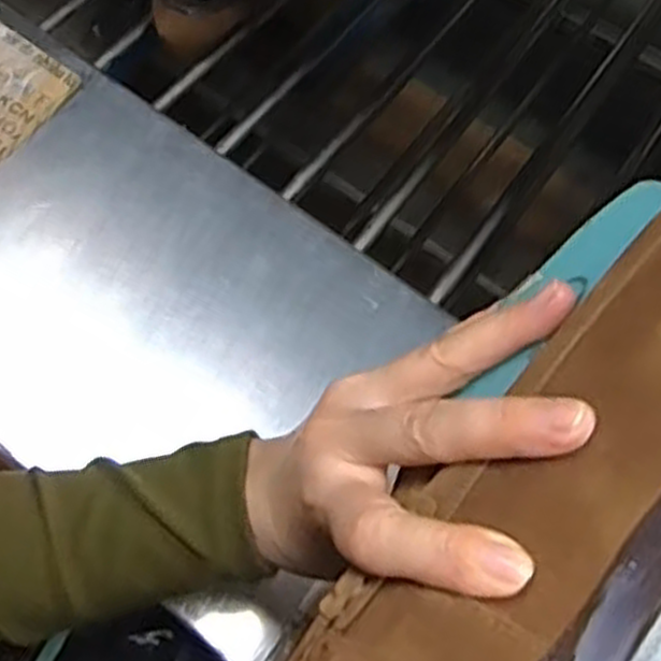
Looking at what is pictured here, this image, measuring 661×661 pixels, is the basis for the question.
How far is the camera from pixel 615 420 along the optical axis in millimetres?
244

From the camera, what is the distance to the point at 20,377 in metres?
0.494

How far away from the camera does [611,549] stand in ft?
0.787

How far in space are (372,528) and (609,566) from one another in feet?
0.196

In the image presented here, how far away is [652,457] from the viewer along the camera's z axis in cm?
23.8

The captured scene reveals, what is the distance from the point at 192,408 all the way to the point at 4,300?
137 millimetres

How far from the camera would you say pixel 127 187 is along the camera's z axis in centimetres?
55.2

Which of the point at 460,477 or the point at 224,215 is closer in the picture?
the point at 460,477

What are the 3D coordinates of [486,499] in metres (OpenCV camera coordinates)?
(0.041, 0.044, 0.256)

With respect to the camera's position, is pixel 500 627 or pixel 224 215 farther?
pixel 224 215

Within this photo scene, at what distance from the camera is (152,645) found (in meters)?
0.492

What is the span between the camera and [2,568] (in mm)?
369

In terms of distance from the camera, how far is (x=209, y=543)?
13.47 inches

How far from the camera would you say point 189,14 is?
62.1 centimetres

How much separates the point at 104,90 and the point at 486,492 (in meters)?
0.442

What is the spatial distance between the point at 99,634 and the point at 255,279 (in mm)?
221

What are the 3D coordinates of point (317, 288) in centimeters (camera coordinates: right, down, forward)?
(-1.1, -3.0, 54.4)

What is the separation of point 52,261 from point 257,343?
5.60 inches

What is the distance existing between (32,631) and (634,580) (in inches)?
10.48

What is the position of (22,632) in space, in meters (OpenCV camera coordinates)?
(-0.139, 0.130, 0.388)
